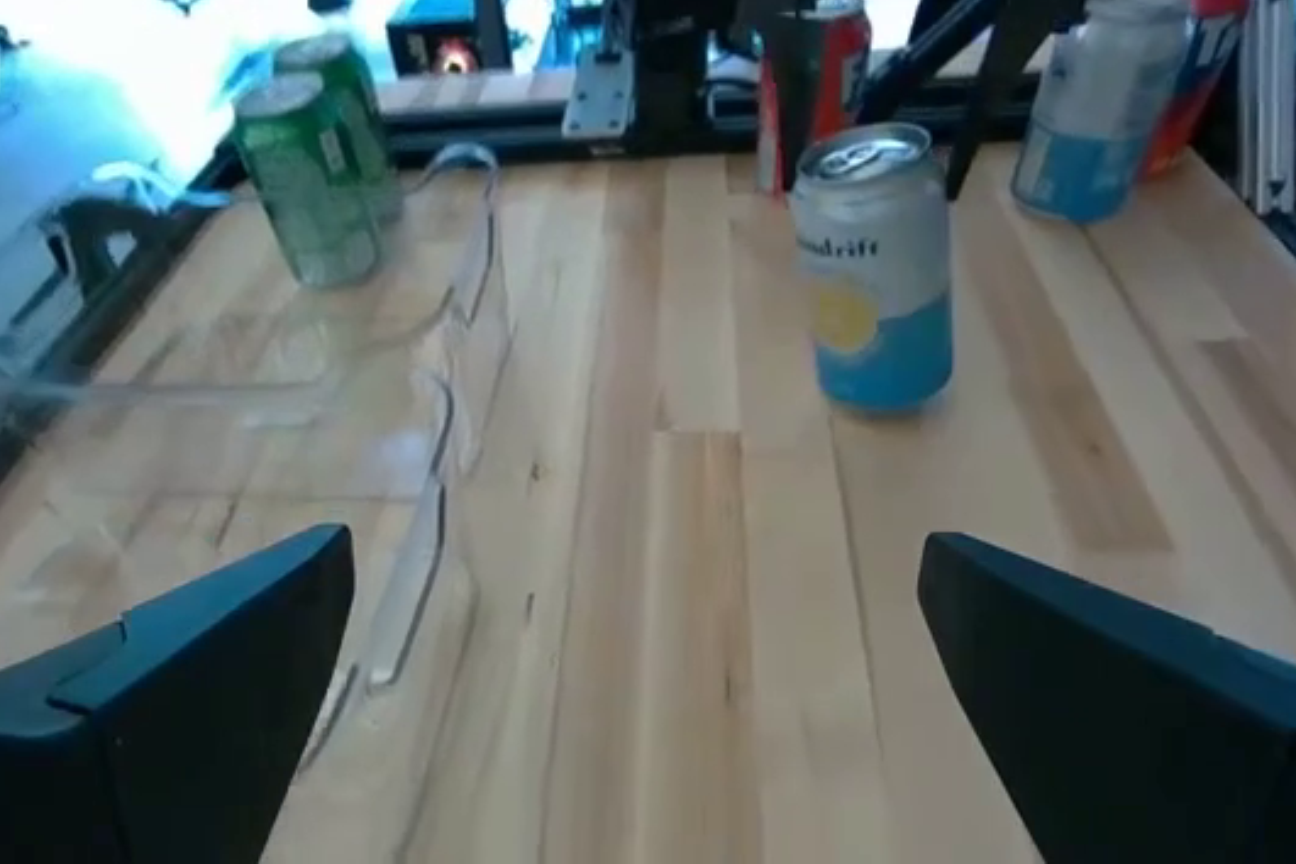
Query: Wiping the photo from its left edge toward its right edge, which gets reached sooner, the green can at pixel column 286, row 133 or the silver-topped can at pixel column 867, row 196?
Result: the green can
Query: Supposing the image were spun a quarter turn four times, would the silver-topped can at pixel column 867, row 196 lie to the left or right of the green can at pixel column 286, row 133?
Result: right
Query: Suppose the lens is sharp at the distance of the silver-topped can at pixel column 867, row 196. Is the red metal soda can at pixel column 809, row 91 blurry from being in front of the focus or behind the focus?
Result: behind the focus
Query: Is the claim 'the silver-topped can at pixel column 867, row 196 is nearer the camera than the red metal soda can at pixel column 809, row 91' false?
Result: no
